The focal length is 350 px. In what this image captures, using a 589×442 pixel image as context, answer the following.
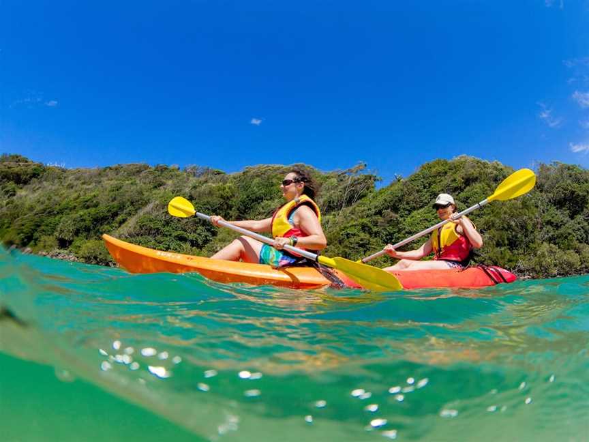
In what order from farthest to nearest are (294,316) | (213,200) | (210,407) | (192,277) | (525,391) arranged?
(213,200) > (192,277) > (294,316) > (525,391) > (210,407)

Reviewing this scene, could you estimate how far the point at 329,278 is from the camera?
10.9 ft

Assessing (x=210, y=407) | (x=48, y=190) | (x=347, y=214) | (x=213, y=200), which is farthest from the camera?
(x=48, y=190)

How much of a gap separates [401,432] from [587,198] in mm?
12272

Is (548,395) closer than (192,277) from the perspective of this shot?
Yes

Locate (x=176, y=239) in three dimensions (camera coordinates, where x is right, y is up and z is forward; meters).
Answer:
(-4.95, -0.76, 14.77)

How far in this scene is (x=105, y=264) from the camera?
1308cm

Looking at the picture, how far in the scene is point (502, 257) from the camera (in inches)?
359

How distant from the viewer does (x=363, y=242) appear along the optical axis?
36.0ft

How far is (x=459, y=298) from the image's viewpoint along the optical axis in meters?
2.84

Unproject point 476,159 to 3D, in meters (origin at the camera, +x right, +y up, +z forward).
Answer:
(6.51, 2.20, 12.53)

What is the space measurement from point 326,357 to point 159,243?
1431 cm

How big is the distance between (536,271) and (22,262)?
10159 millimetres

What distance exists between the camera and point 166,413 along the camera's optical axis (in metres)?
1.12

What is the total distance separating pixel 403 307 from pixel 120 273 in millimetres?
3514

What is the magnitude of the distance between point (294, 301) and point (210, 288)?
27.3 inches

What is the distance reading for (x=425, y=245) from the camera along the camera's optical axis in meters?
5.00

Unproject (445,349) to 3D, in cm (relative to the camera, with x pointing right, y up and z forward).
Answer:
(67, -57, 156)

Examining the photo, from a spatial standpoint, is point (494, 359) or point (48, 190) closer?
point (494, 359)

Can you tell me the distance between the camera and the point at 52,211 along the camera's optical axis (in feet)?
56.4

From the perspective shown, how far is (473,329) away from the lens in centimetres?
192

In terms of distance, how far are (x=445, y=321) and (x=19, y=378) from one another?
2018 millimetres

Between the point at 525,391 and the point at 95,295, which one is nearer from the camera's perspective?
the point at 525,391
